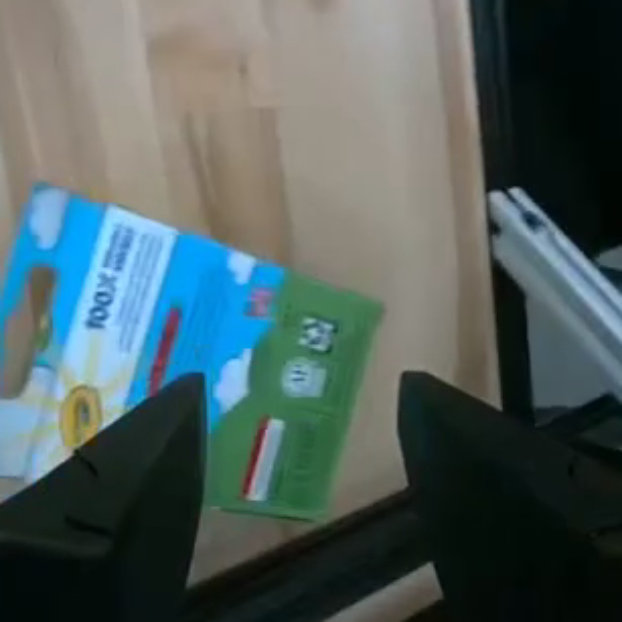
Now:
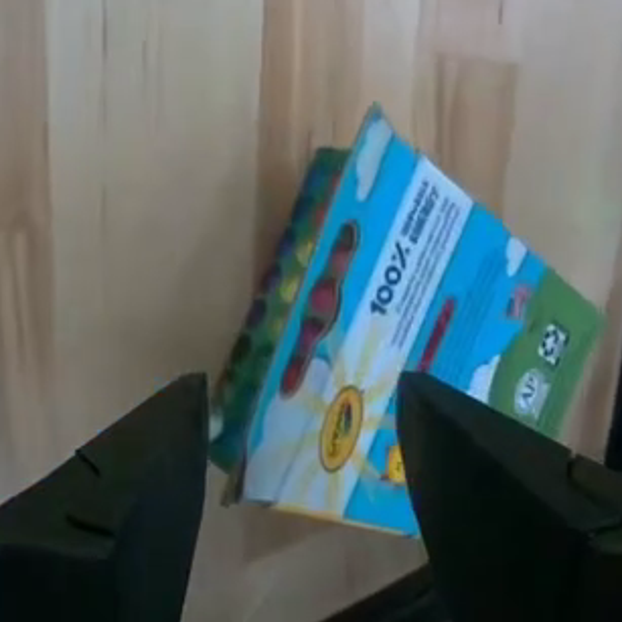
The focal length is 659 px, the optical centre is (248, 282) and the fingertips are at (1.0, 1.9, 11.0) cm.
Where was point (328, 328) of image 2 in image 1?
[43, 344]
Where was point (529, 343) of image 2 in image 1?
[286, 336]
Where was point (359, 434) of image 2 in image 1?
[101, 422]
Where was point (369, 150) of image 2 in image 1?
[44, 212]
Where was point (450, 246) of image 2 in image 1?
[160, 269]
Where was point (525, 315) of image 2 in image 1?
[273, 313]
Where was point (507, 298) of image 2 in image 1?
[244, 302]
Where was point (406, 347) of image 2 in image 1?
[135, 351]
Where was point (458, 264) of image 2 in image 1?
[175, 281]
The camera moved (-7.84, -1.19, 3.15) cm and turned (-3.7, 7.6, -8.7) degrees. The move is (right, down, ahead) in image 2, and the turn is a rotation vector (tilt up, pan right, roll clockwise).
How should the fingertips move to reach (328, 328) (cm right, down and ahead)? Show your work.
In image 1: (43, 344)
Lens distortion: small
With the camera's turn undone = (43, 344) rotated by (3.7, -7.6, 8.7) degrees = (-61, 263)
Shift in x = -61 - 328 = -389 px
Pixels from centre = -61 - 248 = -309 px
Depth = (focal length * move right - pixels from centre * move ahead) / shift = (659 * (-7.84) - (-309) * 3.15) / (-389) = (-5166.56 - (-973.35)) / (-389) = -4193.21 / (-389) = 10.8 cm
Right of the camera = (x - centre x) * depth / focal length = (328 - 248) * 10.8 / 659 = 1.3 cm
Down from the camera = (y - centre y) * depth / focal length = (328 - 282) * 10.8 / 659 = 0.8 cm
From the fingertips = (right, down, depth) - fingertips = (1.3, 0.8, 10.8) - (1.0, 1.9, 11.0) = (0.3, -1.1, -0.2) cm
Is that point where the fingertips would close? maybe
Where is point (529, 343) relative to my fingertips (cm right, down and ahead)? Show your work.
In image 1: (286, 336)
Lens distortion: small
With the camera's turn undone = (286, 336) rotated by (3.7, -7.6, 8.7) degrees = (193, 292)
Shift in x = 193 - 529 = -336 px
Pixels from centre = 193 - 248 = -55 px
Depth = (focal length * move right - pixels from centre * move ahead) / shift = (659 * (-7.84) - (-55) * 3.15) / (-336) = (-5166.56 - (-173.25)) / (-336) = -4993.31 / (-336) = 14.9 cm
Right of the camera = (x - centre x) * depth / focal length = (529 - 248) * 14.9 / 659 = 6.4 cm
Down from the camera = (y - centre y) * depth / focal length = (343 - 282) * 14.9 / 659 = 1.4 cm
From the fingertips = (right, down, depth) - fingertips = (6.4, 1.4, 14.9) - (1.0, 1.9, 11.0) = (5.4, -0.5, 3.9) cm
Is that point where the fingertips would close? no
